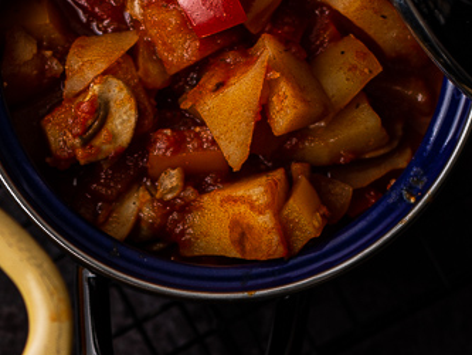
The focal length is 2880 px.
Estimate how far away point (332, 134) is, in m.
0.724
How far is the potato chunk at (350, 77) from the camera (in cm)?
72.4
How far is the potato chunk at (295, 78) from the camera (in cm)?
71.7
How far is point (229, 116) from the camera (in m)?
0.719
